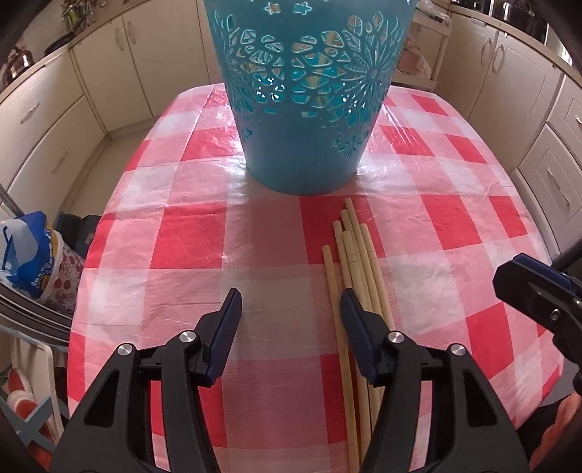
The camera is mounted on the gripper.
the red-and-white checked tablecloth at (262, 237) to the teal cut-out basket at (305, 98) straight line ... 9.7 centimeters
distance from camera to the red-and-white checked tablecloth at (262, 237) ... 15.9 centimeters
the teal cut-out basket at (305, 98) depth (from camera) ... 10.2 centimeters
